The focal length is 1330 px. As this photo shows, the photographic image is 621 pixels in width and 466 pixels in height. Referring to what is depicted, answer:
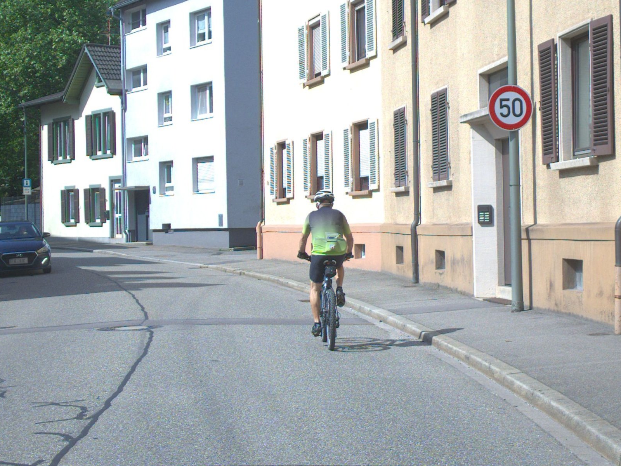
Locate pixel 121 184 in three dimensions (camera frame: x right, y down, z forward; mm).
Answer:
(-8369, -2121, 58716)

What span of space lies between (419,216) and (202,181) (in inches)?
1056

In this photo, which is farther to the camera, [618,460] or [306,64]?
[306,64]

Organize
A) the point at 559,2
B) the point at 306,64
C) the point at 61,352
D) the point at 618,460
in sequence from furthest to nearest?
the point at 306,64 → the point at 559,2 → the point at 61,352 → the point at 618,460

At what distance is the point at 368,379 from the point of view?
478 inches

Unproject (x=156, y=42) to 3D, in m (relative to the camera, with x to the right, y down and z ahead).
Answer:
(-6.42, -7.87, 55.23)

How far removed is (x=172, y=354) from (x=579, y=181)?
18.0 feet

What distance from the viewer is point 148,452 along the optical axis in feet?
27.8

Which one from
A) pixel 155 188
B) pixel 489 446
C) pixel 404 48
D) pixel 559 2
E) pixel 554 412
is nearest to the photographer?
pixel 489 446

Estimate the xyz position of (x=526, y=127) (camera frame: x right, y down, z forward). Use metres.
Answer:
(2.80, -1.35, 17.25)

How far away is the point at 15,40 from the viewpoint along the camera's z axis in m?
74.3

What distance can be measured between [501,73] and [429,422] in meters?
10.9

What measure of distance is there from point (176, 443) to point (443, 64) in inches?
607

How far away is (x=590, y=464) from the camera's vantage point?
8084mm

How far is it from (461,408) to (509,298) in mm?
9641

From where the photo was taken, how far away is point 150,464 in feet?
26.5

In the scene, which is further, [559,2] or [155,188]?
[155,188]

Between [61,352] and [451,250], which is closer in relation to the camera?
[61,352]

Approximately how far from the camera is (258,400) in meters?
10.7

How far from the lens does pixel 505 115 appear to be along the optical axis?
17.2 m

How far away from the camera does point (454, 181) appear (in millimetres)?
22253

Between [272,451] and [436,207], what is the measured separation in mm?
15909

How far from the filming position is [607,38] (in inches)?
585
